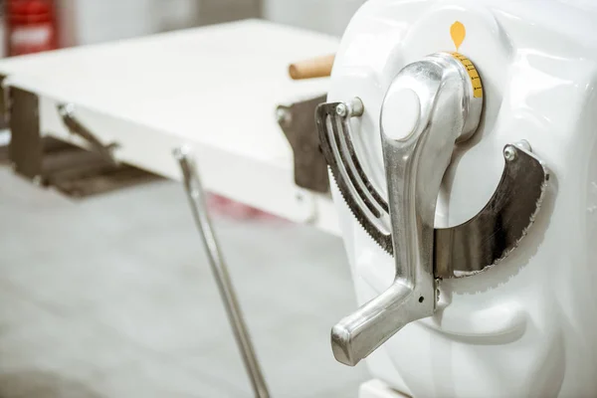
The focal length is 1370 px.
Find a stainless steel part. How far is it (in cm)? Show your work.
Location: (412, 197)
Opposite edges: (358, 361), (442, 54)
Span in the image = sqrt((442 - 358)^2 + (361 - 54)^2) = 318 px
Real span: about 28.9 cm
Distance from the camera = focal length * real span / span in the image = 1370 * 28.9 / 318 = 124.5 cm
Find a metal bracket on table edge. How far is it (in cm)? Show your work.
Location: (304, 143)
Opposite edges: (296, 102), (315, 191)
Span in the image = sqrt((315 - 296)^2 + (191 - 102)^2) = 91 px
Real span: about 10.8 cm
Distance from the camera = focal length * real span / span in the image = 1370 * 10.8 / 91 = 162.6 cm
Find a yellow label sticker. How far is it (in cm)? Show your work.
Location: (471, 74)
Opposite edges: (459, 53), (482, 97)
Span in the image = sqrt((482 - 459)^2 + (97 - 53)^2) = 50 px
Real span: about 4.5 cm
Distance from the camera = focal length * real span / span in the image = 1370 * 4.5 / 50 = 123.3 cm
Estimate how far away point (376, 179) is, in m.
1.346
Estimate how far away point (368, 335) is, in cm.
124.7
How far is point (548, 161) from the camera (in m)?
1.201
